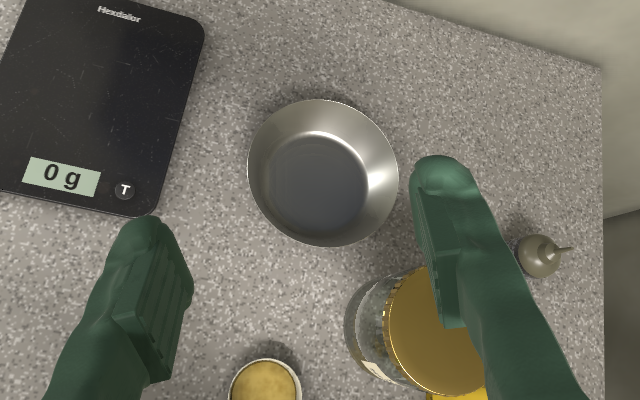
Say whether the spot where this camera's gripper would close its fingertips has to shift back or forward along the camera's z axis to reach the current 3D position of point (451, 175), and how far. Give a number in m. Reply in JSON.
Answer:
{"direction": "back", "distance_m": 0.018}

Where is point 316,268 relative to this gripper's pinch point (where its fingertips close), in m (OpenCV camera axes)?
(0.003, 0.059, 0.332)

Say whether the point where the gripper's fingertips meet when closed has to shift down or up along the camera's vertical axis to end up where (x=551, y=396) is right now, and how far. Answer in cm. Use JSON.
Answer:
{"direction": "down", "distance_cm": 1.8}

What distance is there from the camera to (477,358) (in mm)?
352

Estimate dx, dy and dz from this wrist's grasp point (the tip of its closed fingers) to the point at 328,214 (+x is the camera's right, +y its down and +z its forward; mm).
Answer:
(16, 5, 346)

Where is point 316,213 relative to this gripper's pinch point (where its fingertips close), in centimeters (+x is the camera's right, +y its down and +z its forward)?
(0.3, 0.4, 34.4)

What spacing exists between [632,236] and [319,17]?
0.926 metres

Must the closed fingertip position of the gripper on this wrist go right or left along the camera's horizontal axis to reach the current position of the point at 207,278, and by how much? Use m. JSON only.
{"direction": "left", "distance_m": 0.099}

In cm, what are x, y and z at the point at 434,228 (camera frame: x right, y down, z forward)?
(2.5, 0.6, 10.3)

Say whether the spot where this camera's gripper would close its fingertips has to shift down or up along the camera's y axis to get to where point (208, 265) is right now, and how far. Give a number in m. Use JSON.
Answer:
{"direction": "down", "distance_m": 0.053}

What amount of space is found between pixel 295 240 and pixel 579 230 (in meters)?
0.347

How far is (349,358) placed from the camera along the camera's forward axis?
45.2cm

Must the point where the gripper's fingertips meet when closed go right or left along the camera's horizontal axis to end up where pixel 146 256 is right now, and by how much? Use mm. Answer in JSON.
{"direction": "left", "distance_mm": 37}

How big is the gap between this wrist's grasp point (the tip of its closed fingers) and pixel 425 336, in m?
0.246

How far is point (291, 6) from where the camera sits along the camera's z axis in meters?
0.539

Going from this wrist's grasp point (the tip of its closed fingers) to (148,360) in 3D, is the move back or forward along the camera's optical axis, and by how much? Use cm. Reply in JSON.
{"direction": "back", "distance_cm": 2.9}

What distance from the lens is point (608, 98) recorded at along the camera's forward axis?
687 mm

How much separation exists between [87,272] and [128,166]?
0.102 m

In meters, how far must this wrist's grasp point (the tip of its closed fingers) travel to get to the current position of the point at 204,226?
0.336

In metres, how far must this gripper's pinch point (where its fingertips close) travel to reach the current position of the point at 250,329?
0.329
